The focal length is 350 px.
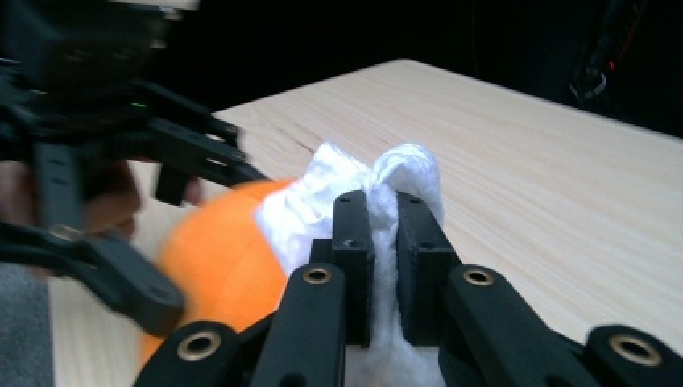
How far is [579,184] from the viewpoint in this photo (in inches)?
13.36

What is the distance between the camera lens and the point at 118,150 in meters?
0.164

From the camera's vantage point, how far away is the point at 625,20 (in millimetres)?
1522

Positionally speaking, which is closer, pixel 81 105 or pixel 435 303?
pixel 435 303

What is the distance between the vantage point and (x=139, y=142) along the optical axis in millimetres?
164

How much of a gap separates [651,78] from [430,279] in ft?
6.535

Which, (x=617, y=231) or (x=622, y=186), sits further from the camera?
(x=622, y=186)

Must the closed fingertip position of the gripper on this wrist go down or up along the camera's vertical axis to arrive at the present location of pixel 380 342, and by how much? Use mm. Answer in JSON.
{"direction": "down", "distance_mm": 27}

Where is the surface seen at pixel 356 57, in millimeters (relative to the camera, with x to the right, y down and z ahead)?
(42, -367, 944)

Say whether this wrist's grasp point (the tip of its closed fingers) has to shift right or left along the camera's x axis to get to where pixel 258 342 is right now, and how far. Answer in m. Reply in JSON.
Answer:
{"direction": "left", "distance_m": 0.024}

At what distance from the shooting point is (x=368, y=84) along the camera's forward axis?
0.580 m

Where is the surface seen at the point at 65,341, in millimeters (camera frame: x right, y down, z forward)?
(-180, 96, 227)

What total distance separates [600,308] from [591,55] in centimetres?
176.9

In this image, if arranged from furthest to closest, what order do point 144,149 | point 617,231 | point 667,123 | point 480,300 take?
point 667,123, point 617,231, point 144,149, point 480,300

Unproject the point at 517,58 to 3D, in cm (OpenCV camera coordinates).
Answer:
(78.2, -59.5, 154.0)

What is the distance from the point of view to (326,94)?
55.3 cm

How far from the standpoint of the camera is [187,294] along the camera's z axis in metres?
0.115

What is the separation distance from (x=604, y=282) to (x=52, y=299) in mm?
399

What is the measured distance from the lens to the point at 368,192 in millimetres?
97

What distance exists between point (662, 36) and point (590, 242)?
5.675 feet

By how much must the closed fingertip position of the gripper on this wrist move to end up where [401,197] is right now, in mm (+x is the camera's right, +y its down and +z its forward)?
(8, -5, -18)

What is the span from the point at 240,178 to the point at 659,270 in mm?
298

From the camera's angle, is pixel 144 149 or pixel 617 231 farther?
pixel 617 231

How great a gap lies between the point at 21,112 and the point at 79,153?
23mm

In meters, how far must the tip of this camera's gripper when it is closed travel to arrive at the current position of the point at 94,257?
0.090

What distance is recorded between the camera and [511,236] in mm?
286

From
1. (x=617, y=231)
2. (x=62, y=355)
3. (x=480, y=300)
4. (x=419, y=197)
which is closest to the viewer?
(x=480, y=300)
